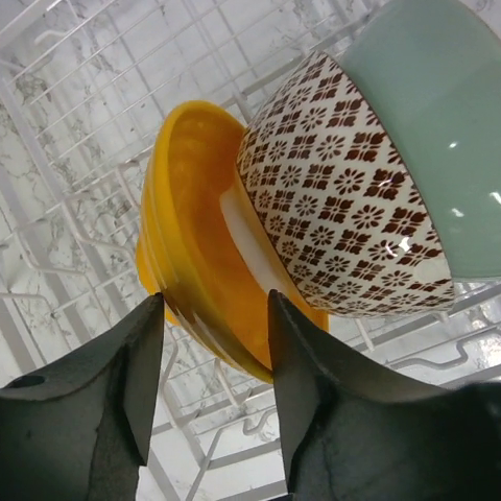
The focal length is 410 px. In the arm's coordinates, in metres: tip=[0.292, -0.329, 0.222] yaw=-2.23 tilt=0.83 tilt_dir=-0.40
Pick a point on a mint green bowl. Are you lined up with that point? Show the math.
Mint green bowl: at (460, 112)
Going straight down, the gripper lands at: (215, 302)
Offset right in the image ≈ 0.076 m
Offset up in the image ≈ 0.060 m
Image right, in the arm's axes = (cos(yaw), sin(yaw)) = (cos(-2.23), sin(-2.23)) = (-0.612, -0.790)
Image up, in the arm's axes = (-sin(yaw), cos(yaw)) = (0.790, -0.612)
Move = offset right × image right + offset up × image up = 0.076 × (-0.612, -0.790) + 0.060 × (0.790, -0.612) = (0.001, -0.097) m
Goal = tip + move = (0.292, -0.329) + (0.001, -0.097) = (0.293, -0.426) m
Distance to move = √(0.001² + (-0.097)²) = 0.097 m
Lined up (within 0.02 m)? 0.097 ≥ 0.02, so no
